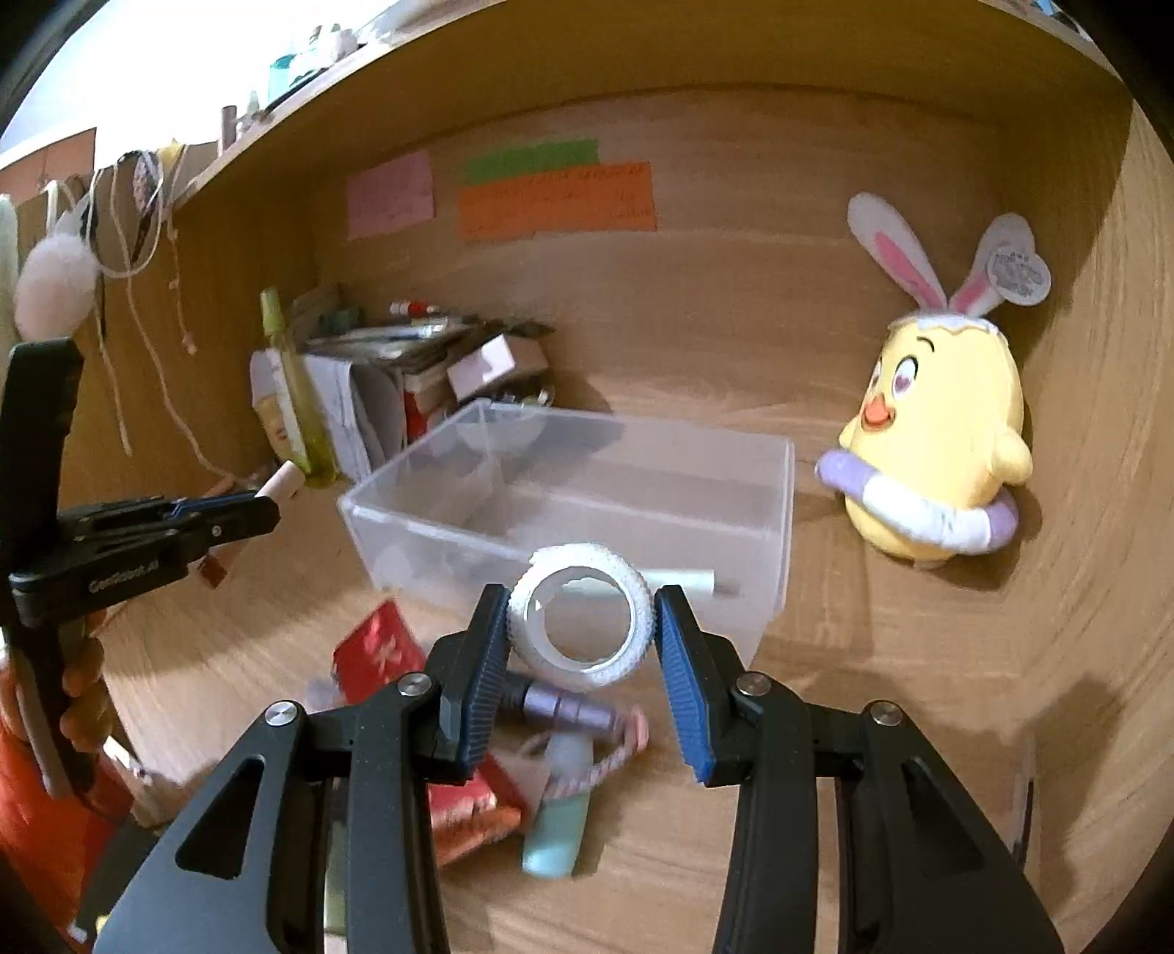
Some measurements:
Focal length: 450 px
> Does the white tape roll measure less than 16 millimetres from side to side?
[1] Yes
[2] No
[2] No
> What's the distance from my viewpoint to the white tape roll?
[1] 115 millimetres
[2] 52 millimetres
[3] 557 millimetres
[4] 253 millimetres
[1] 115 millimetres
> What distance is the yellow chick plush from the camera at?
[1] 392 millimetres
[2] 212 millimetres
[2] 212 millimetres
